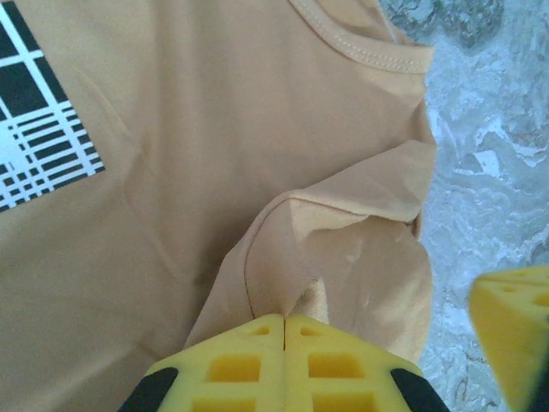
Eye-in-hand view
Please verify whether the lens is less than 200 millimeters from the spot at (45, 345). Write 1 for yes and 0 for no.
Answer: 1
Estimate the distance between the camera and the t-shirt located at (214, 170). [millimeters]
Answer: 134
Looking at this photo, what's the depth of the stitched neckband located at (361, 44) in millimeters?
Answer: 179
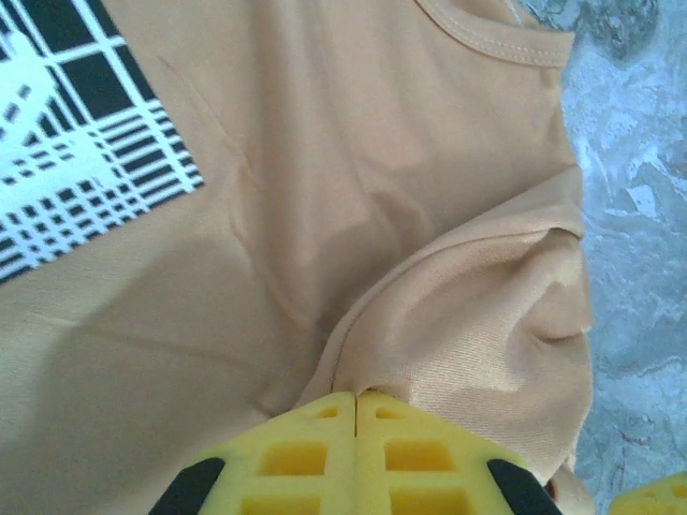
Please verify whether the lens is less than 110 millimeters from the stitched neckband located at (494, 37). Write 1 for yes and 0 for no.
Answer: 0
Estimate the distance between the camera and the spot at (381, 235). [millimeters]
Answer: 148
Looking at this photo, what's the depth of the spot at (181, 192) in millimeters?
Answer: 110
